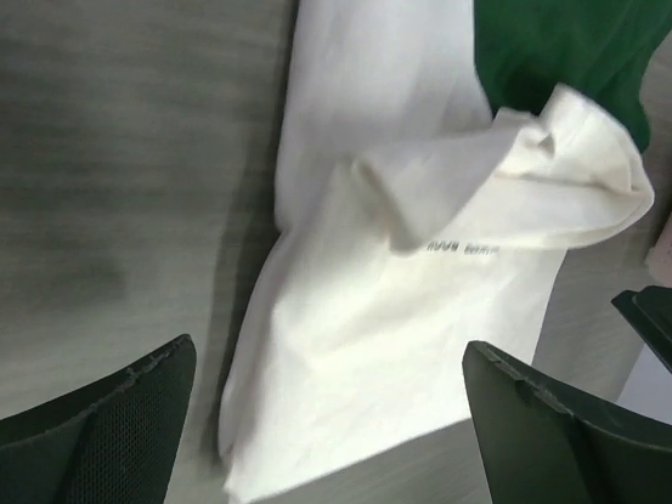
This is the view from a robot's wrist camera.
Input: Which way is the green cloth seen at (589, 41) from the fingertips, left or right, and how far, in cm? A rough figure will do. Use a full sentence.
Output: To be in line with the green cloth seen at (589, 41), the fingertips should slide 13cm to the right.
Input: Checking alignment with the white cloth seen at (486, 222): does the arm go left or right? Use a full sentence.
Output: Horizontally, the white cloth seen at (486, 222) is offset from the gripper to the right.
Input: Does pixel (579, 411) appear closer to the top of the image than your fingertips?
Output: No.
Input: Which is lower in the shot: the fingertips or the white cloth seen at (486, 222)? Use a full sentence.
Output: The fingertips are lower in the shot.
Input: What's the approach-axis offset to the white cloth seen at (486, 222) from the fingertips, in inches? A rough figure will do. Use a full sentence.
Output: The white cloth seen at (486, 222) lies ahead of the gripper tips, along the gripper axis, by 3in.
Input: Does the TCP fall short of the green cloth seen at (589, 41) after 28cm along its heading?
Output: no
